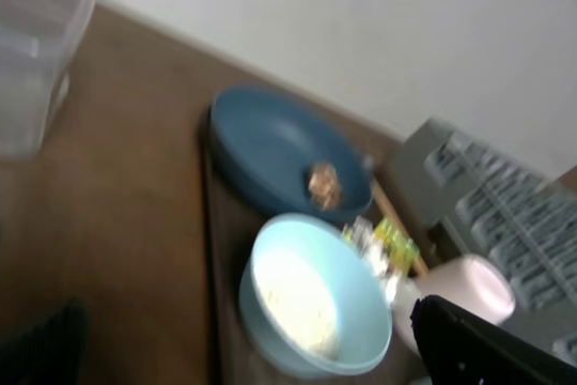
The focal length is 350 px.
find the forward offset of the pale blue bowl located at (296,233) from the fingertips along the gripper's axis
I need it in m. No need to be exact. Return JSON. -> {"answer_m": 0.17}
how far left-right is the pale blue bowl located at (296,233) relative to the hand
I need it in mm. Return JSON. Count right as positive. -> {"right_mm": 36}
